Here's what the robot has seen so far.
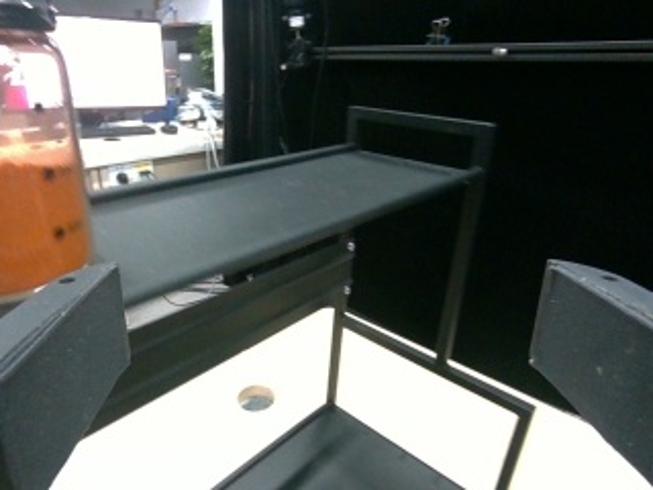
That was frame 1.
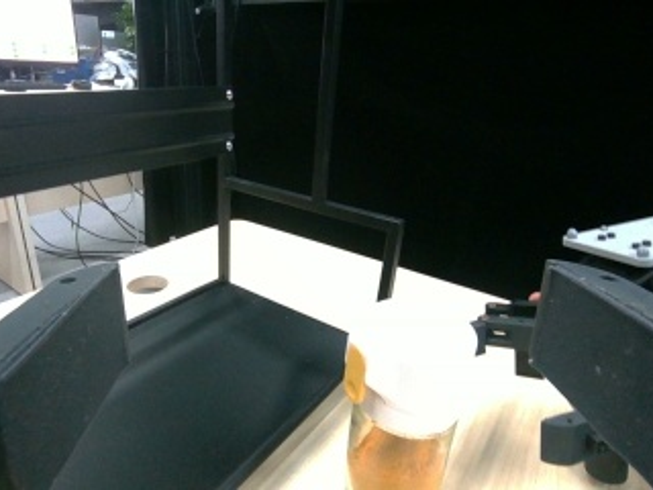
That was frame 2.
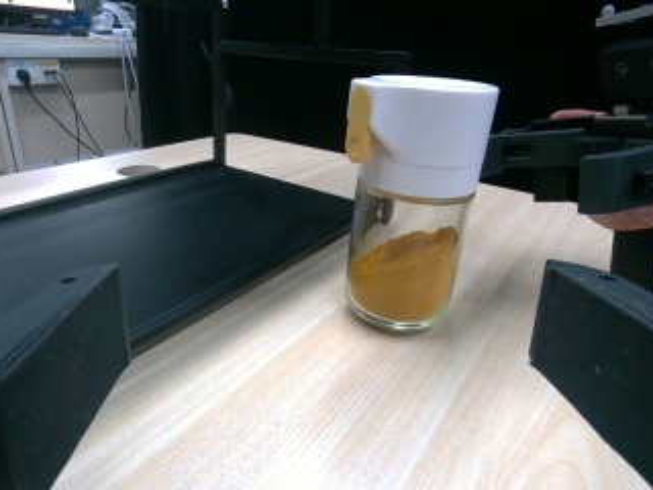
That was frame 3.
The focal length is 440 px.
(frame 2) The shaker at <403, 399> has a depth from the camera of 22.2 centimeters.
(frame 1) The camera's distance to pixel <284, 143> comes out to 147.3 centimeters.
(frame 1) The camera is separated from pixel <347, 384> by 58.4 centimeters.
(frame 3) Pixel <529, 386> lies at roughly 22.8 centimeters from the camera.
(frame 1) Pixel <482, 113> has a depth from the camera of 108.0 centimeters.
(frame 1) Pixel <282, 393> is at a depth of 56.8 centimeters.
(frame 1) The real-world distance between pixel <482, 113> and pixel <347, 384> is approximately 78.0 centimeters.
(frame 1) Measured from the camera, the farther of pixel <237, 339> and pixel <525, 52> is pixel <525, 52>.
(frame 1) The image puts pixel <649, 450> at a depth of 7.2 centimeters.
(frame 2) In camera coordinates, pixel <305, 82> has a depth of 124.3 centimeters.
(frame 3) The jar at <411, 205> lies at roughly 21.1 centimeters from the camera.
